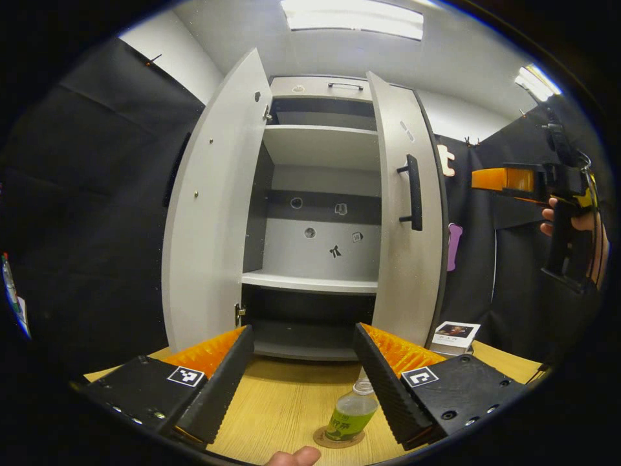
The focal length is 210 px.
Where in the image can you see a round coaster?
(322, 440)

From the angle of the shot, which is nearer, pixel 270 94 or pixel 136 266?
pixel 270 94

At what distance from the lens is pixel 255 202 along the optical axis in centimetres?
52.5

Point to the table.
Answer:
(281, 408)

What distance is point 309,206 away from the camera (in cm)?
69.7

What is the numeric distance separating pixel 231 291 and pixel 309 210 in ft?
1.397

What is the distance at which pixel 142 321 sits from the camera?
587 mm

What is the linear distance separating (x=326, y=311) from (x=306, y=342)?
191 mm

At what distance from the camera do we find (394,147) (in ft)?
1.243

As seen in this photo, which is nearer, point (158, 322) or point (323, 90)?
point (323, 90)

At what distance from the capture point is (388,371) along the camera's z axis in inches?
3.03

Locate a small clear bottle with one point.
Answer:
[353, 411]

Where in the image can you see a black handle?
(414,191)

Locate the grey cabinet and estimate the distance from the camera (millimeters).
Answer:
(316, 214), 694 millimeters

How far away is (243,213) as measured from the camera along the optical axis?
0.414 m

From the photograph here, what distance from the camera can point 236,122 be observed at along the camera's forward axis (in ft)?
1.016

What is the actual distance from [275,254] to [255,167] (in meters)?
0.344

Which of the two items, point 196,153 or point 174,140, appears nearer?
point 196,153

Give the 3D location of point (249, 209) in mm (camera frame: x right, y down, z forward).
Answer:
(-145, -64, 473)

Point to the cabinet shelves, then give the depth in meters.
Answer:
[310, 283], 0.421 meters

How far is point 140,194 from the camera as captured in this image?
0.633 meters

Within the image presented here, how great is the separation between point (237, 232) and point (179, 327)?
23.8cm

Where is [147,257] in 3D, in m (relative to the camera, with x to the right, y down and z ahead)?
(-0.677, 0.115, 0.661)
